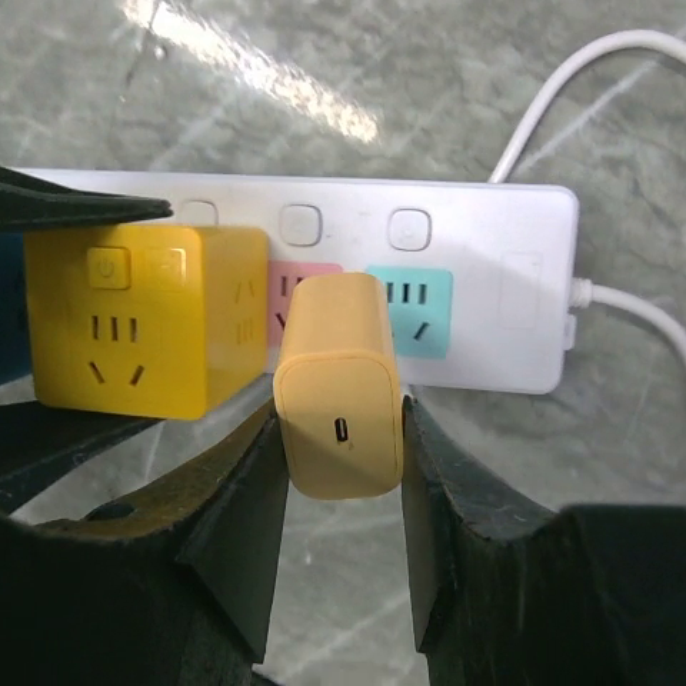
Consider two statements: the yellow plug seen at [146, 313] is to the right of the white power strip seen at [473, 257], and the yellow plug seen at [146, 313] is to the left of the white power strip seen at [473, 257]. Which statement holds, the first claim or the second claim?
The second claim.

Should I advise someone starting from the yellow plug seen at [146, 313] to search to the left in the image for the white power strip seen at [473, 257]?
No.

